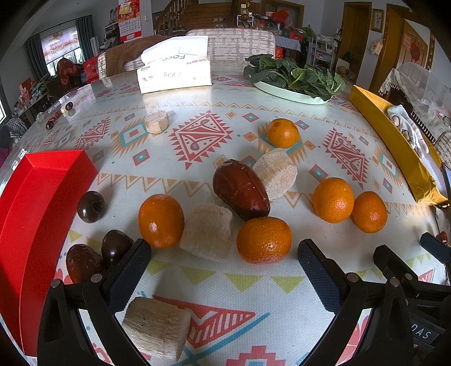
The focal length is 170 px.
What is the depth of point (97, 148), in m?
0.18
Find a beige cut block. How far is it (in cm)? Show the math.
Position in the image: (207, 231)
Edges: (201, 257), (217, 205)
Size in pixels = sqrt((217 - 201)^2 + (257 - 205)^2) = 54 px
Physical size ≈ 3.1 cm
Depth = focal length * physical size / size in pixels = 170 * 3.1 / 54 = 9.8 cm
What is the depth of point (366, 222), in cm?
9.7
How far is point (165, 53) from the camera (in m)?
0.23
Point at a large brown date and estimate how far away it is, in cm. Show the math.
Position in the image: (237, 184)
Edges: (218, 167), (268, 214)
Size in pixels = sqrt((268 - 218)^2 + (214 - 167)^2) = 69 px
Physical size ≈ 4.5 cm
Depth = focal length * physical size / size in pixels = 170 * 4.5 / 69 = 11.1 cm
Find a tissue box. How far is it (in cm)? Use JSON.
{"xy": [176, 71], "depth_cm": 24.0}
